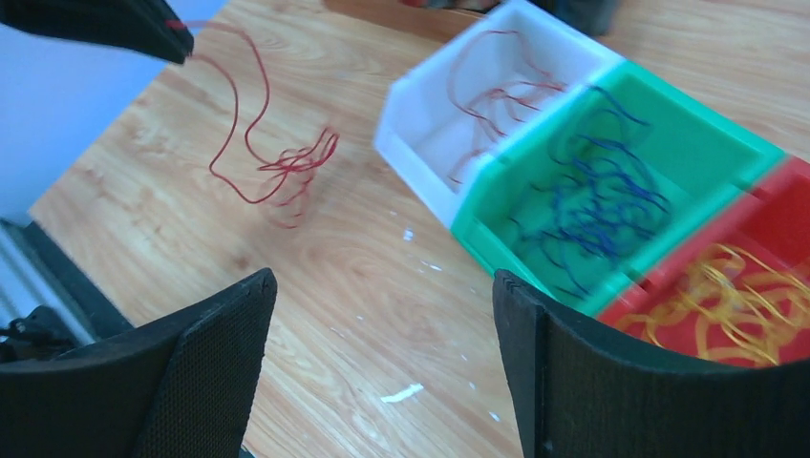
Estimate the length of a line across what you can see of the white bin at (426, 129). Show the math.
Real size: about 18.5 cm
Edges: (399, 176), (560, 22)
Size in the image = sqrt((560 - 399)^2 + (176 - 22)^2) = 223 px
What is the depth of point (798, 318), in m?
0.251
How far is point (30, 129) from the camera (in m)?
0.541
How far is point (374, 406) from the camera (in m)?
0.324
